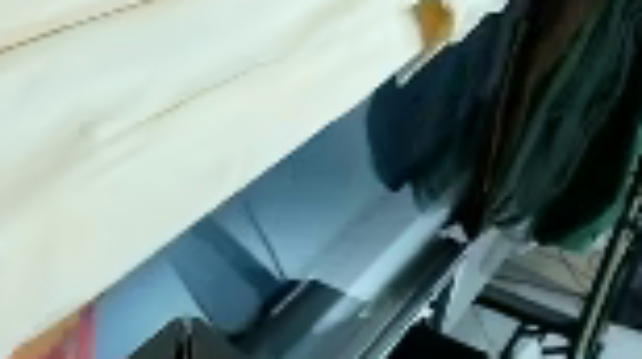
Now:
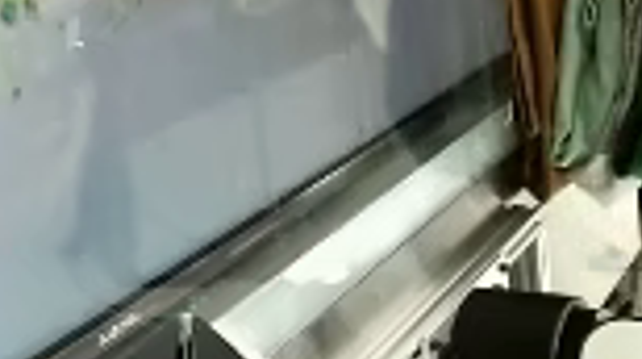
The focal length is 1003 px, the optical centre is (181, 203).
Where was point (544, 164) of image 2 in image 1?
[482, 214]
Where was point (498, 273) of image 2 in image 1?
[427, 309]
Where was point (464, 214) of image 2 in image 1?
[415, 254]
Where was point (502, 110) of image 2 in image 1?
[466, 169]
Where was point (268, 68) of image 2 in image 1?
[331, 183]
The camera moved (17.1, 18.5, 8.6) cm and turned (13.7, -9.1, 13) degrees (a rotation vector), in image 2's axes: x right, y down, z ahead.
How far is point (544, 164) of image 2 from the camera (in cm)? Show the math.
In image 1: (482, 214)
Lens distortion: small
With the camera's turn undone = (482, 214) rotated by (-13.7, 9.1, -13) degrees = (698, 371)
Shift in y = 371 - 164 = 207 px
Pixels from centre = 371 - 203 = 168 px
Depth = (focal length · move down - pixels from centre · move ahead) / shift = (1003 · 18.5 - 168 · 8.6) / 207 = (18555.5 - 1444.8) / 207 = 17110.7 / 207 = 82.7 cm
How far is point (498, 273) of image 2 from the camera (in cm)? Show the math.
In image 1: (427, 309)
Lens distortion: small
With the camera's turn undone = (427, 309) rotated by (-13.7, 9.1, -13) degrees = (670, 489)
Shift in y = 489 - 273 = 216 px
Pixels from centre = 489 - 203 = 286 px
Depth = (focal length · move down - pixels from centre · move ahead) / shift = (1003 · 18.5 - 286 · 8.6) / 216 = (18555.5 - 2459.6) / 216 = 16095.9 / 216 = 74.5 cm
